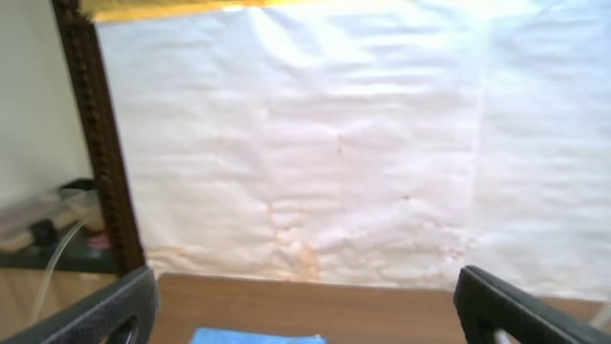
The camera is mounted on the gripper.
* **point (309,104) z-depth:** 69.6 cm
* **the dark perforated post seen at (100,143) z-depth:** 79.1 cm
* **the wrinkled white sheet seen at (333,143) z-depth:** 71.6 cm
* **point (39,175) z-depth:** 127.6 cm
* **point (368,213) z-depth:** 75.6 cm
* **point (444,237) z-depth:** 74.6 cm
